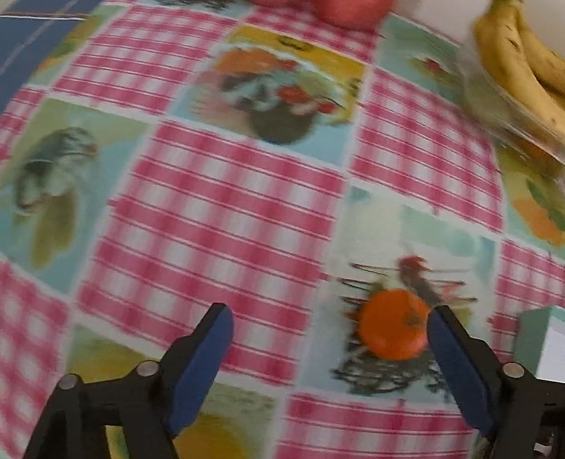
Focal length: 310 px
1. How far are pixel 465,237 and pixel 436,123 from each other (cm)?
approximately 9.8cm
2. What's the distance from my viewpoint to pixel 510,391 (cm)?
approximately 5.1cm
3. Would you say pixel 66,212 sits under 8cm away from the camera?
no
